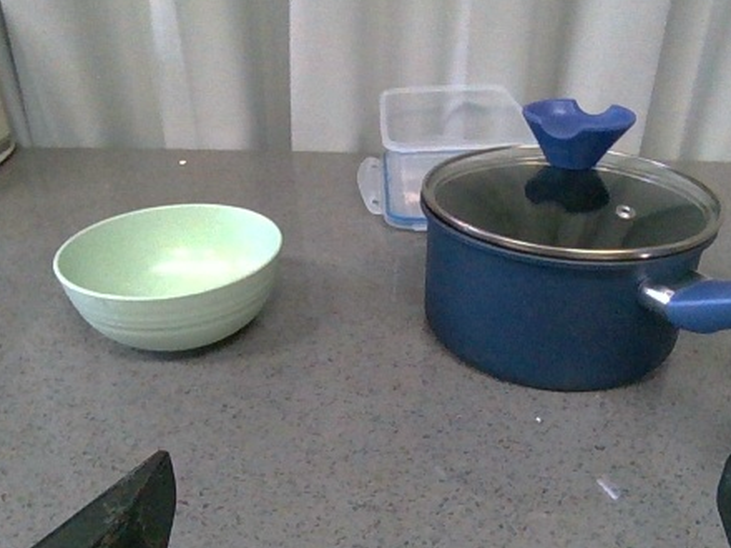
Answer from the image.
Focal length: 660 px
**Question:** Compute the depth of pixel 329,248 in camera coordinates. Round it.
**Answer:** Roughly 54 centimeters

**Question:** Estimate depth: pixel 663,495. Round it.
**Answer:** Roughly 30 centimeters

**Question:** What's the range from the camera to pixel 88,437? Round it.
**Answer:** Roughly 34 centimeters

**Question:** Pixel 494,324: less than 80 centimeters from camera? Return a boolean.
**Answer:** True

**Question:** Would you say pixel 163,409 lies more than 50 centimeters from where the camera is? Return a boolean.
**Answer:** False

